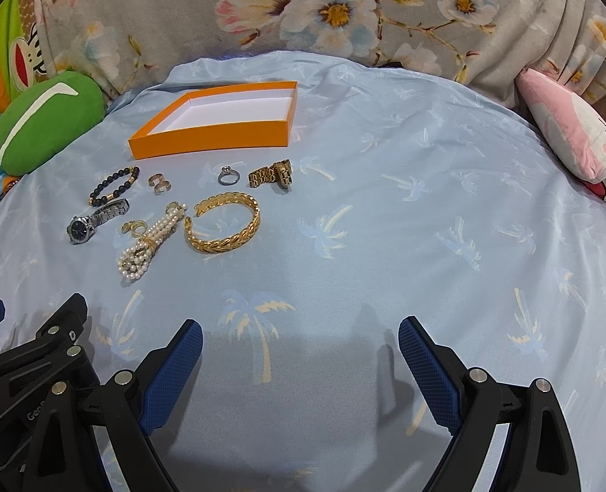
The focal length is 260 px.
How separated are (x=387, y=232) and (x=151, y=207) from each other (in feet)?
0.659

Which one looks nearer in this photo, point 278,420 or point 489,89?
point 278,420

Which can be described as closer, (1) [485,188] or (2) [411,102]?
(1) [485,188]

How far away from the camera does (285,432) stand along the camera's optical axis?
0.313 ft

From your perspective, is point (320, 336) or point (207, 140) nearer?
point (320, 336)

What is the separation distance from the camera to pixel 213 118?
352 mm

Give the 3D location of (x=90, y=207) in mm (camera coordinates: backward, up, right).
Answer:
(-213, 43, -231)

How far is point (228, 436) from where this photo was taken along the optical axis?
0.093 metres

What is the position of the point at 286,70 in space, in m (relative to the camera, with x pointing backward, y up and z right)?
(-0.433, 0.348, -0.032)

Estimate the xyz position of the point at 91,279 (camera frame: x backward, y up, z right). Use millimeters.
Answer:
(-151, -25, -162)

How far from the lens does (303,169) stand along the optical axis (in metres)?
0.240

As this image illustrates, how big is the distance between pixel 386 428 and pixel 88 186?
38.2cm

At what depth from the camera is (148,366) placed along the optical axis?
0.235ft

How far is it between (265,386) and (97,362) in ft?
0.348

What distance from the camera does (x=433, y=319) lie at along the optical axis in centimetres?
13.3

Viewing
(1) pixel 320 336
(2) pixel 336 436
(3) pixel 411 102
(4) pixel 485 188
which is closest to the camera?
(2) pixel 336 436

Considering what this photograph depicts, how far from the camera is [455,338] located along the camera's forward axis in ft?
0.404

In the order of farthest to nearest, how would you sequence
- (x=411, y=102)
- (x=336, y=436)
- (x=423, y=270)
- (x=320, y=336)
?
(x=411, y=102)
(x=423, y=270)
(x=320, y=336)
(x=336, y=436)

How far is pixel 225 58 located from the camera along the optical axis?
45.8cm

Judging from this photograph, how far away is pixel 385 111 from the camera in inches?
13.80

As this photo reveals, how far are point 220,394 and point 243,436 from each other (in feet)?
0.078

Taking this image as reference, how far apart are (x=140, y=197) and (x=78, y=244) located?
0.078m
